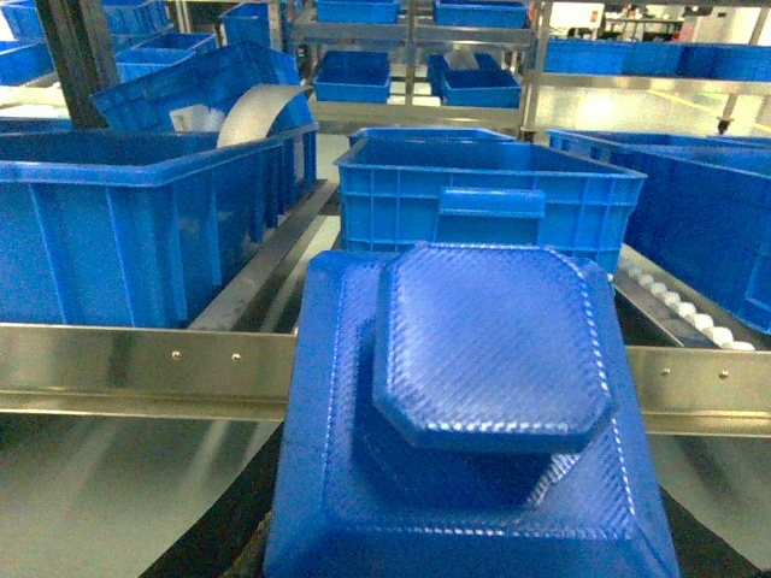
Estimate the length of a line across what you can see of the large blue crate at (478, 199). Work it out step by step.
Actual size ≈ 30.8 cm
Edges: (341, 188), (631, 212)
Size in the image = √((631 - 341)² + (212 - 188)²) = 291 px
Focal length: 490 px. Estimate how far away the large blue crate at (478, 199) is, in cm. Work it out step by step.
Depth = focal length × actual size / size in the image = 490 × 30.8 / 291 = 51.9 cm
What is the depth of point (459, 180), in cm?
49.8
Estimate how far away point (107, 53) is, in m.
1.017
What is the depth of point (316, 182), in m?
1.271
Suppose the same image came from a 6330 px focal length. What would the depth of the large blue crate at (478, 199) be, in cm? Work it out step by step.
Depth = focal length × actual size / size in the image = 6330 × 30.8 / 291 = 670.0 cm
